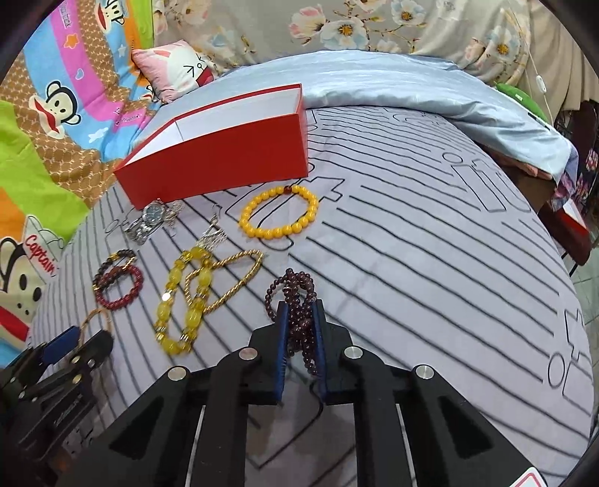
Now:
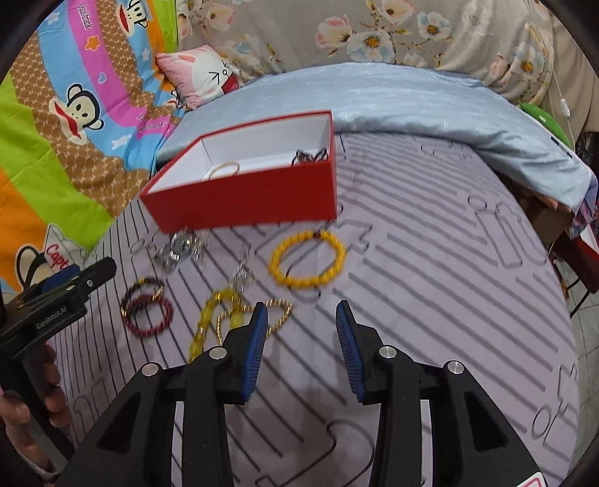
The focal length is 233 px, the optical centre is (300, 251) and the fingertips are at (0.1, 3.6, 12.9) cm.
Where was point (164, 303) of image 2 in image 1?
[134, 272]
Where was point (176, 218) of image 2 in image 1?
[148, 190]
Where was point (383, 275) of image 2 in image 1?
[358, 220]
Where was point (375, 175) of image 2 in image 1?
[346, 139]
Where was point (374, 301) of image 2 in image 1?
[350, 245]
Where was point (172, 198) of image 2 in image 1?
[144, 167]
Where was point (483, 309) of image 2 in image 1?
[471, 250]
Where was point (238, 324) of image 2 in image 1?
[208, 281]
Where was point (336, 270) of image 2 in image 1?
[308, 219]
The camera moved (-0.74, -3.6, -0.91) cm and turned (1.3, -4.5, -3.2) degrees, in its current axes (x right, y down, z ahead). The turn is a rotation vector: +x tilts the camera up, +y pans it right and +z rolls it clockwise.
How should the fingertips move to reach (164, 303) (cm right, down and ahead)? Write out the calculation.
In image 1: (134, 272)
Lens distortion: too large to triangulate
Estimated depth ≈ 19.6 cm
Right of the camera ≈ -13.4 cm
Down from the camera ≈ 5.0 cm
From the fingertips = (right, down, depth) − fingertips = (-13.4, 5.0, 19.6) − (0.1, 3.6, 12.9) = (-13.5, 1.4, 6.7) cm
If I closed now, would that point be between the fingertips? no
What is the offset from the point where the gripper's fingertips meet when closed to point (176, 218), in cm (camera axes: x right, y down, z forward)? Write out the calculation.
In image 1: (148, 190)
Lens distortion: too large to triangulate
Estimated depth ≈ 24.8 cm
Right of the camera ≈ -14.9 cm
Down from the camera ≈ -4.0 cm
From the fingertips = (right, down, depth) − fingertips = (-14.9, -4.0, 24.8) − (0.1, 3.6, 12.9) = (-15.0, -7.6, 11.9) cm
If I closed now, would that point be between the fingertips? no
